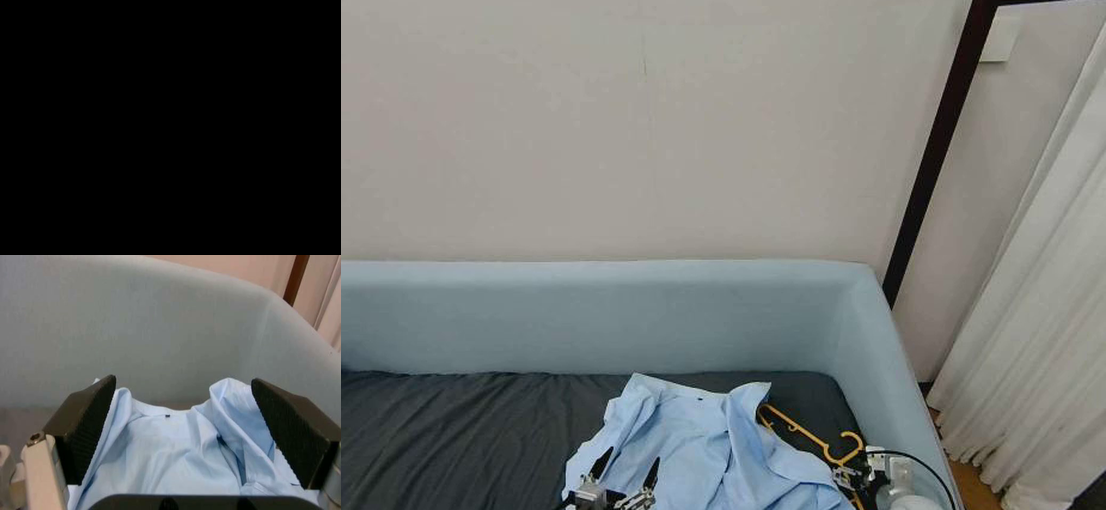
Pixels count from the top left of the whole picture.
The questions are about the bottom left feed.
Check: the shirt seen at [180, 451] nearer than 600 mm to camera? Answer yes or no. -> yes
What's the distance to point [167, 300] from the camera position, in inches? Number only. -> 22.7
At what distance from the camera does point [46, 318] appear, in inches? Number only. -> 18.9
